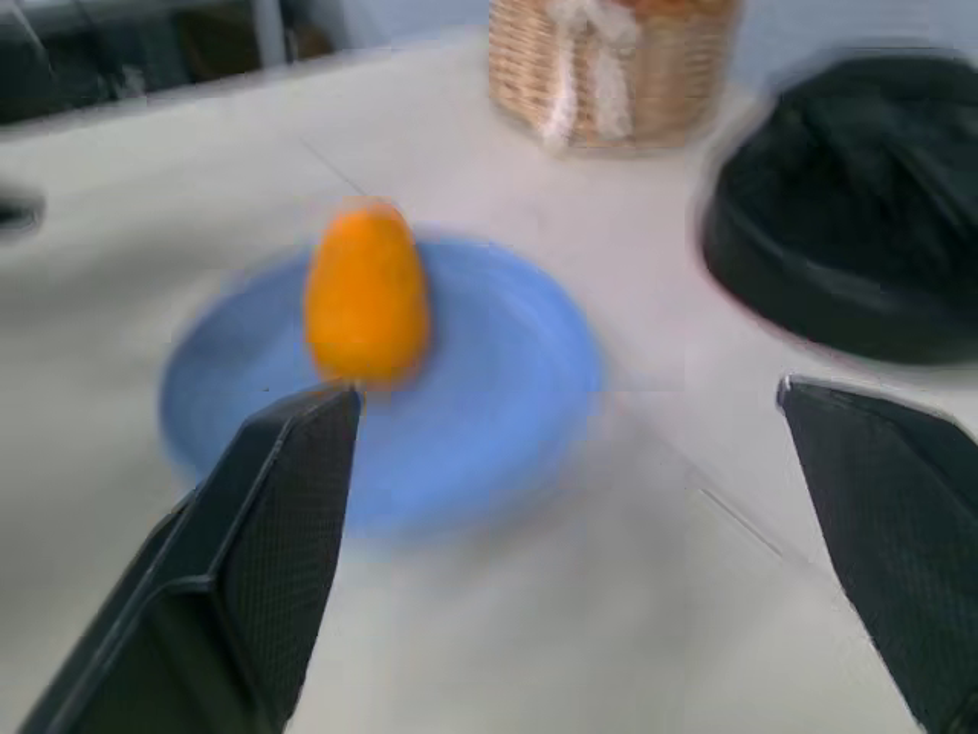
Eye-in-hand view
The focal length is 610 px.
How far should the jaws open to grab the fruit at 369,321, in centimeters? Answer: about 5.5cm
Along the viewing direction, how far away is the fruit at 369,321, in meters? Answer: about 0.259m
